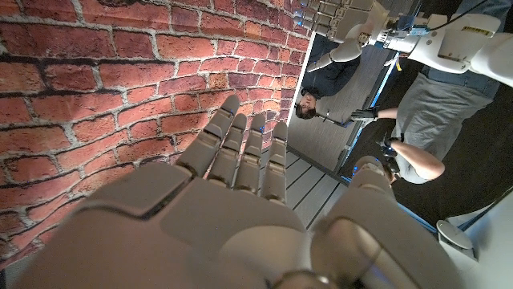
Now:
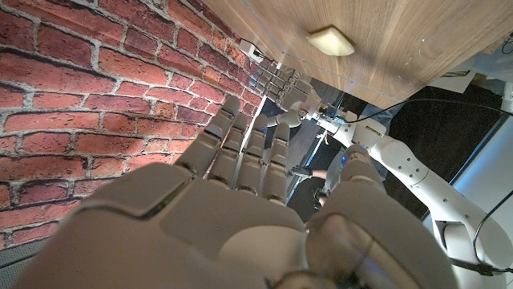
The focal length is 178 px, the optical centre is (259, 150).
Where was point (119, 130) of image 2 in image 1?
[187, 108]
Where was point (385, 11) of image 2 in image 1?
out of view
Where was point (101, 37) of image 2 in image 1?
[154, 25]
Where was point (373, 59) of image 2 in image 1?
out of view
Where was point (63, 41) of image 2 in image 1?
[131, 40]
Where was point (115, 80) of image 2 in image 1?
[173, 63]
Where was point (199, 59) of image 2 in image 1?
[238, 15]
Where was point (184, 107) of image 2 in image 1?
[233, 73]
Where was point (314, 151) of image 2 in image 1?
[381, 86]
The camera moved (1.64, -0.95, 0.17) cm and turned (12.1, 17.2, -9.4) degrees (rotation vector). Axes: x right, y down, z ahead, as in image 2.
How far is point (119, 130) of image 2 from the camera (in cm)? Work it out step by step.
Same point in image 1: (187, 108)
Lens distortion: small
Without the rotation = (187, 108) rotated by (-12.1, -17.2, 9.4) degrees = (125, 125)
Disparity in x = 125 - 119 = 6 px, too small to triangulate
Estimated depth ≈ 61.8 cm
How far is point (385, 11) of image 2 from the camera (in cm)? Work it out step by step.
Same point in image 1: out of view, so can't triangulate
Estimated depth ≈ 26.1 cm
